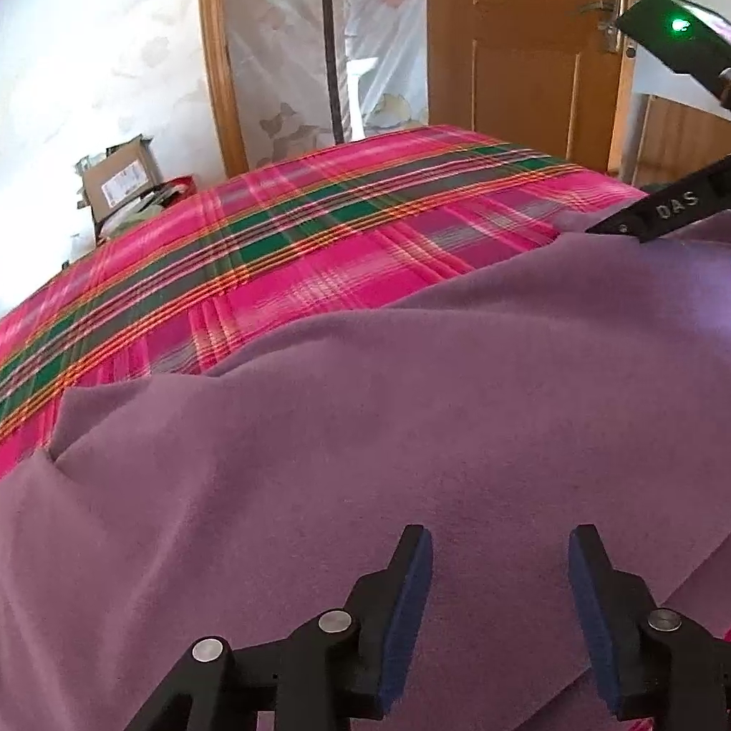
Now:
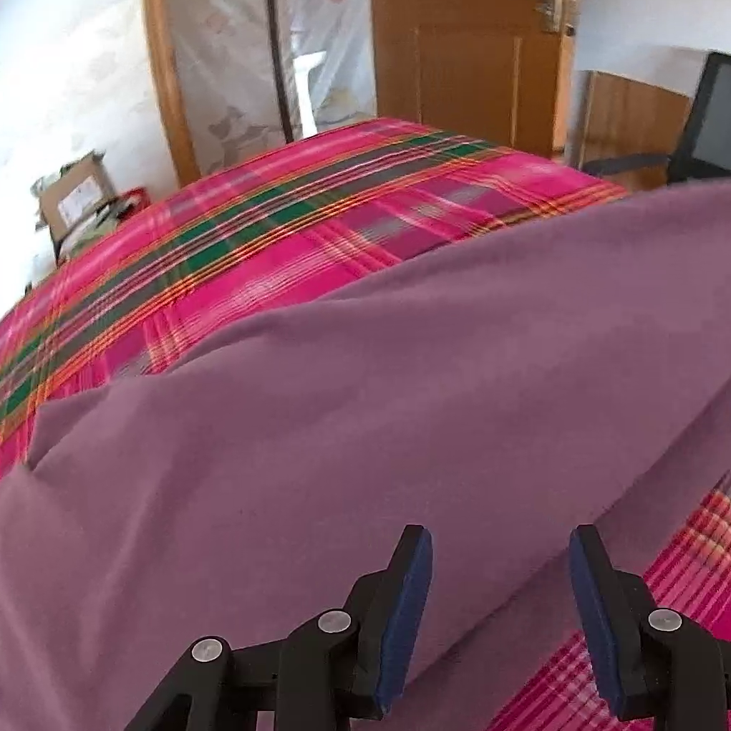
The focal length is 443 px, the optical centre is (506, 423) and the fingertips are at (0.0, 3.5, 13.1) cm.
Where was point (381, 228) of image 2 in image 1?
[452, 234]
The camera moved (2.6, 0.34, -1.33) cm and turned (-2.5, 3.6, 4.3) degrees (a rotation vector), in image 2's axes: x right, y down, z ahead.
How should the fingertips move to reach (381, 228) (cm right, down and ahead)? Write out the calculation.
In image 1: (452, 234)
Lens distortion: too large to triangulate
Depth ≈ 28.9 cm
Right of the camera ≈ -9.0 cm
Down from the camera ≈ -14.1 cm
Offset = (right, down, depth) - fingertips = (-9.0, -14.1, 28.9) - (0.0, 3.5, 13.1) = (-9.0, -17.6, 15.8) cm
Between the fingers? no
